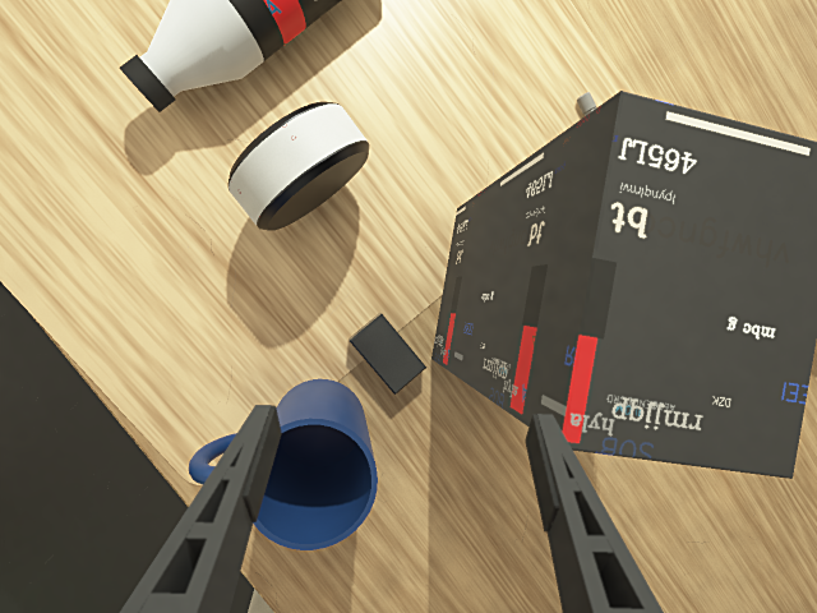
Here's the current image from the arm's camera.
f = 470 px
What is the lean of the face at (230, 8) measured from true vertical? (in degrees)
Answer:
71°
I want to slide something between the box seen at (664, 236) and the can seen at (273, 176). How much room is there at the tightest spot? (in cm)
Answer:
7.2 cm
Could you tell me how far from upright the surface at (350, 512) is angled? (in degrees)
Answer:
0°
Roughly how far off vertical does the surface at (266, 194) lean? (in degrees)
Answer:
51°
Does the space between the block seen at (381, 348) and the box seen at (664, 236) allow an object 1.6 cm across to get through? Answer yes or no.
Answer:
no
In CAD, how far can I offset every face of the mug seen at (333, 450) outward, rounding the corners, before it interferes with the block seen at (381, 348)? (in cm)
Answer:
2.2 cm
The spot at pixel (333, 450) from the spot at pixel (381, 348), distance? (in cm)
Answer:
8.2 cm
